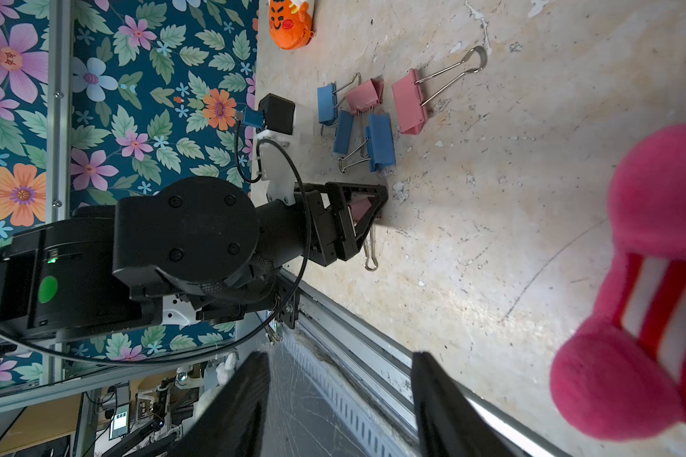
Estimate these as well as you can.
- Estimate the gripper-frame move that brings the fingertips to the pink plush toy.
- 0.11 metres right, 0.00 metres down, 0.00 metres forward
